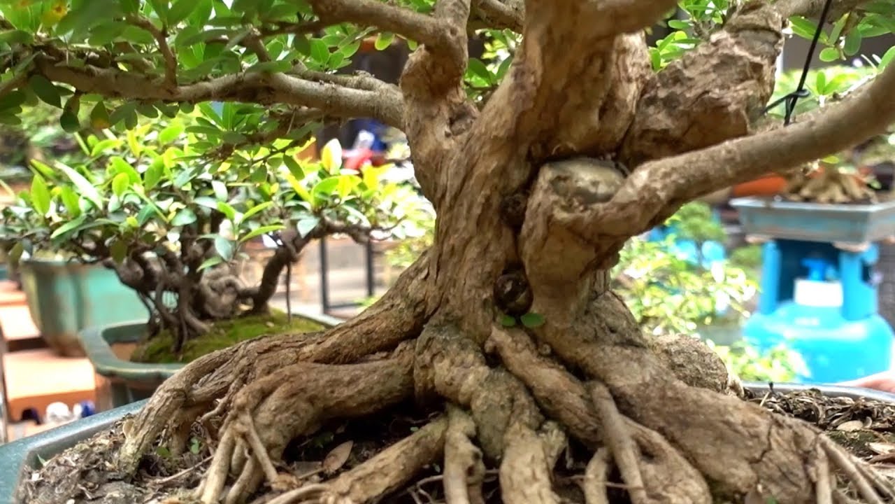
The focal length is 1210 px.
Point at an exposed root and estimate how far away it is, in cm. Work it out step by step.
Position in the image: (277, 356)
Edges: (121, 450), (427, 294)
Span in pixels = sqrt((427 - 121)**2 + (450 - 294)**2) = 343 px
Real span ~ 21.6 cm
Depth = focal length * real span / span in pixels = 1210 * 21.6 / 343 = 76.2 cm
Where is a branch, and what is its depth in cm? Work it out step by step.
Position in the image: (239, 91)
Edges: (38, 69), (400, 101)
Span in pixels = sqrt((400 - 38)**2 + (101 - 69)**2) = 363 px
Real span ~ 22.8 cm
Depth = focal length * real span / span in pixels = 1210 * 22.8 / 363 = 76.0 cm
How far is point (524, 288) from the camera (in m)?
0.728
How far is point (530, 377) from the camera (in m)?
0.713
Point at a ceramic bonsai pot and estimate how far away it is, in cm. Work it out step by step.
Position in the image: (129, 372)
Edges: (95, 369), (340, 320)
Span in pixels = sqrt((340 - 95)**2 + (369 - 320)**2) = 250 px
Real span ~ 22.1 cm
Depth = focal length * real span / span in pixels = 1210 * 22.1 / 250 = 107.0 cm
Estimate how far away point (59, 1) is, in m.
0.680
